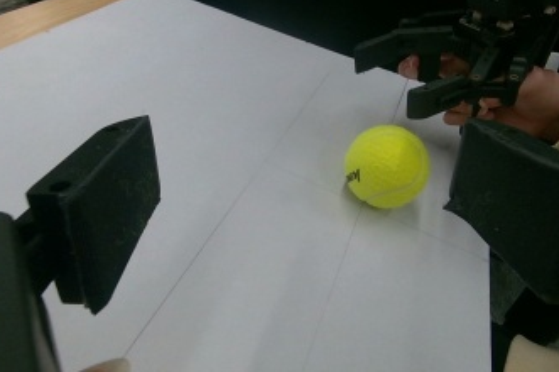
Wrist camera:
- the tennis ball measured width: 6.1 cm.
